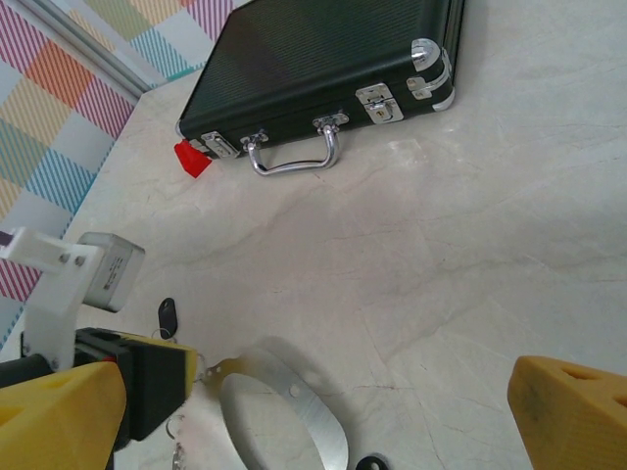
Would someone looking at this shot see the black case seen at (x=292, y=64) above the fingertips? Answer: Yes.
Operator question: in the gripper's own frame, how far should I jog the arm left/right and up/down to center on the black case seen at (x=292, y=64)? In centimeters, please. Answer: You'd move 1.8 cm left and 5.9 cm up.
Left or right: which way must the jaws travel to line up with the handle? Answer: Right, no doubt.
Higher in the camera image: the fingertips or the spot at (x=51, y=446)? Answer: The fingertips are higher in the camera image.
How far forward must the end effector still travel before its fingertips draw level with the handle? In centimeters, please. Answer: 27.9 cm forward.
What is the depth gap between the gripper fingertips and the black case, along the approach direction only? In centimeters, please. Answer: Around 31.7 cm to go.
